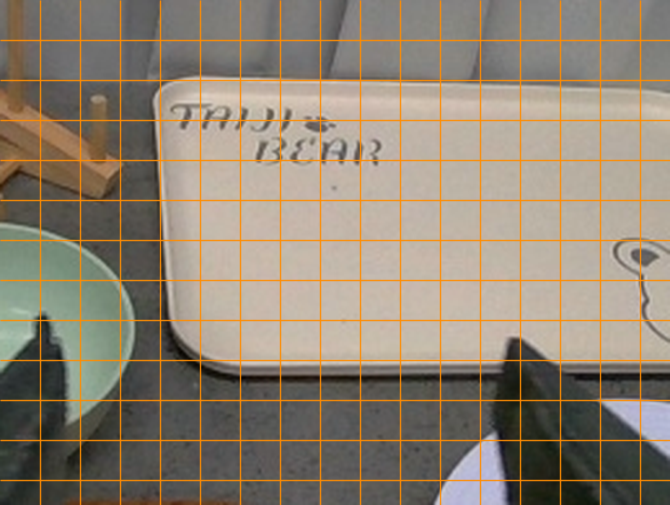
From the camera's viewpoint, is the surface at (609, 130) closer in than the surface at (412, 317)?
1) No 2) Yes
1

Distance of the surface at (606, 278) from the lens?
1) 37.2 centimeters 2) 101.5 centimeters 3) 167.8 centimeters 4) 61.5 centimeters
4

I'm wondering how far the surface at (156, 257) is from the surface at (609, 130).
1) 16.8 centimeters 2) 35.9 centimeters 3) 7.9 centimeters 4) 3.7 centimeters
2

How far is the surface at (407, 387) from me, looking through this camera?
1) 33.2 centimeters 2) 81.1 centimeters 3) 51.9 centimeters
3

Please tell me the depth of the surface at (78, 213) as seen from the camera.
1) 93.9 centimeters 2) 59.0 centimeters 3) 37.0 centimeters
2

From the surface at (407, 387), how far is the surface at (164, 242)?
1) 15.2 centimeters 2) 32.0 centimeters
1

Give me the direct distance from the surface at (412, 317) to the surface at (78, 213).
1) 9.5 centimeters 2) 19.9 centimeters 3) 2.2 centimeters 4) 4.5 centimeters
2

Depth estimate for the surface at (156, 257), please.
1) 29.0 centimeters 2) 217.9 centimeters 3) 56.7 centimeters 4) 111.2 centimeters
3

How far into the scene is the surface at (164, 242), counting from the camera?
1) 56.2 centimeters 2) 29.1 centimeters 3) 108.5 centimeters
1

